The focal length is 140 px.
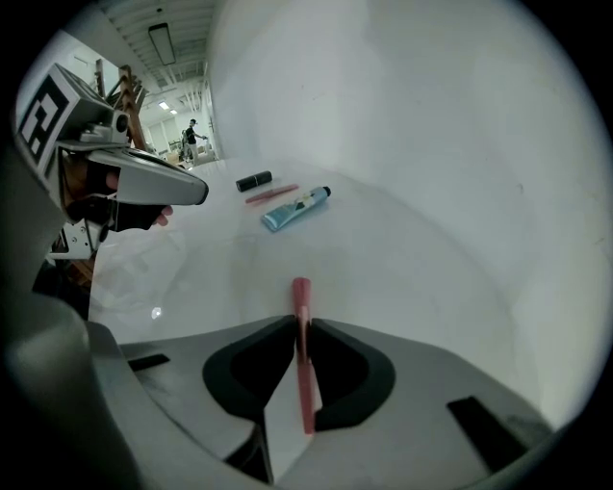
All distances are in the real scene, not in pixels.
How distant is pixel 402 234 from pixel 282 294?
0.568 ft

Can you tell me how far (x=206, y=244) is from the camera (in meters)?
0.170

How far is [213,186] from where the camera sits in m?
0.300

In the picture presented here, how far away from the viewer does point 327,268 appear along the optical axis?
14.6 centimetres

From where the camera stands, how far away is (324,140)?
1.037 feet

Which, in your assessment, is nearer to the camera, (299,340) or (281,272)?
(299,340)

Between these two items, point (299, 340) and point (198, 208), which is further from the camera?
point (198, 208)

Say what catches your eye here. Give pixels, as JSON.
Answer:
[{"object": "person", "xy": [191, 132]}]

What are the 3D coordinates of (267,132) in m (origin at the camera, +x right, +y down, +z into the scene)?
(-0.168, -0.480, 0.512)

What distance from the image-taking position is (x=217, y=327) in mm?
104

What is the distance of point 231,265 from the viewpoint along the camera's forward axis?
0.149 m

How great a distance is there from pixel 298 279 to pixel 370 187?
248mm

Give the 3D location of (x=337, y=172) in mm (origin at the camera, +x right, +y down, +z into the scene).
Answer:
(74, -175, 324)

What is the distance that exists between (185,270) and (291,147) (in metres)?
0.472

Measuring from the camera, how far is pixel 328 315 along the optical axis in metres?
0.114

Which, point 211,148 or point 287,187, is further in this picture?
point 211,148

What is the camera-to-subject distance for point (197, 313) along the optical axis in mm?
110

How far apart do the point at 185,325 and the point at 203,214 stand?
188mm
